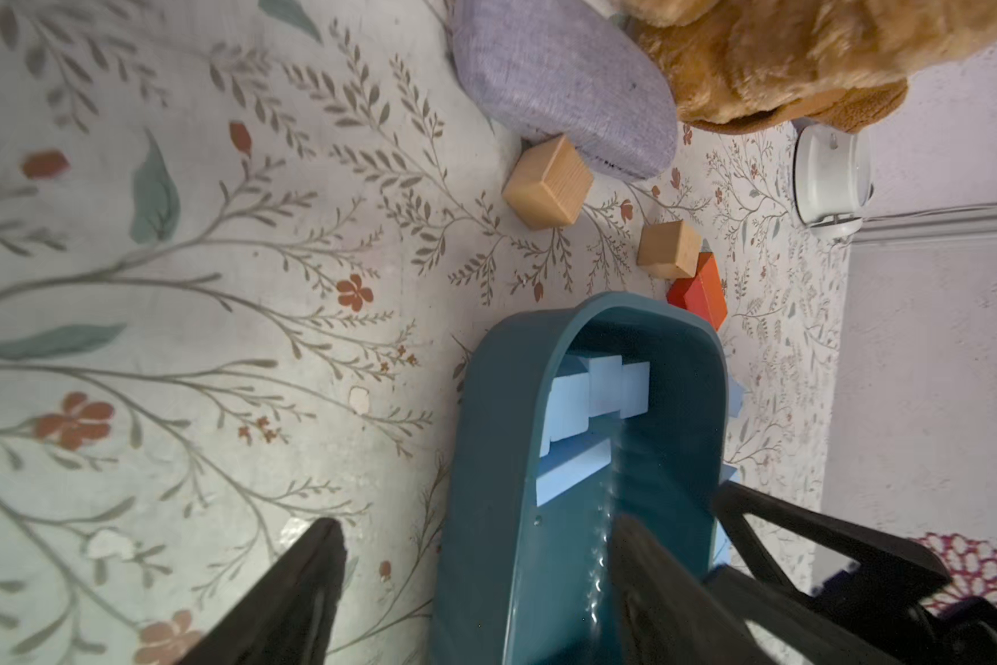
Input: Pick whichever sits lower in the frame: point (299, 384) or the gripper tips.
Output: the gripper tips
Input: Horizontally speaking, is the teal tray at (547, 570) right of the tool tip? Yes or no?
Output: yes
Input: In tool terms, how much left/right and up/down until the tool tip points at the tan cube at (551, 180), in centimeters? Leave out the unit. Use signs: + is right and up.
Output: (3.2, 6.1)
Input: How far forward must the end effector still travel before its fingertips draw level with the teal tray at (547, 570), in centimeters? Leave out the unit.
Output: 7.4
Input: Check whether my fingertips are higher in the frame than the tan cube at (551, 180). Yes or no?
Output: no
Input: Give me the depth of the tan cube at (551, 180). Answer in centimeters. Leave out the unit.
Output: 18.3
